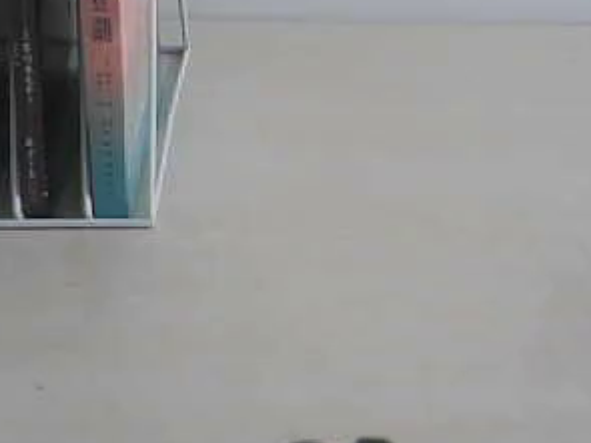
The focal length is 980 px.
pixel [157, 59] depth value: 0.617 m.
depth of pixel [45, 97]: 0.450 m.
range to pixel [503, 235]: 0.462 m.
